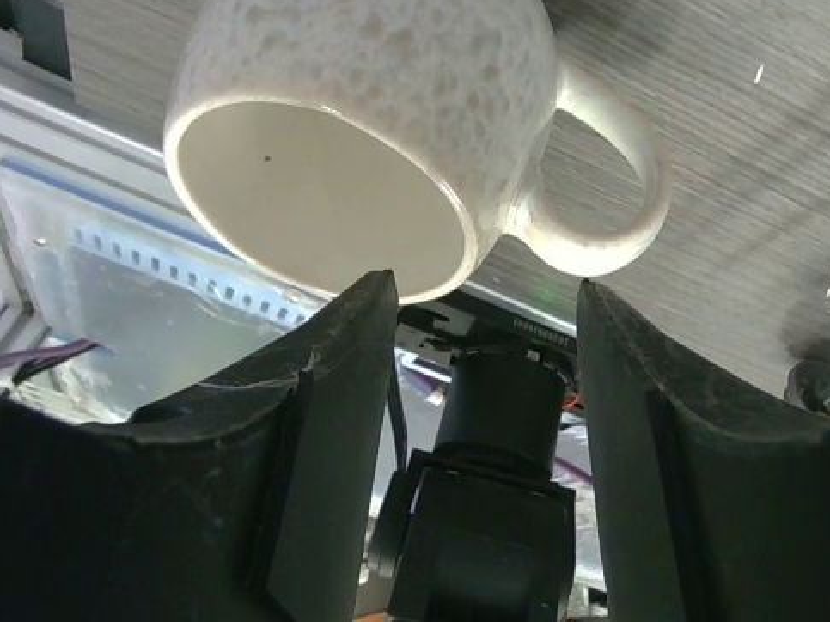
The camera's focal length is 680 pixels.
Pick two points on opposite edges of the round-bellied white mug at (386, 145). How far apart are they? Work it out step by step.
Physical span ≈ 10.4 cm
Endpoints: (249, 262), (546, 11)
Apparent span = √((546 - 249)² + (262 - 11)²) = 389 px
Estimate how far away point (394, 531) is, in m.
0.29
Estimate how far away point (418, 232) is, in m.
0.19
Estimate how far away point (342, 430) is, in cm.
9.8
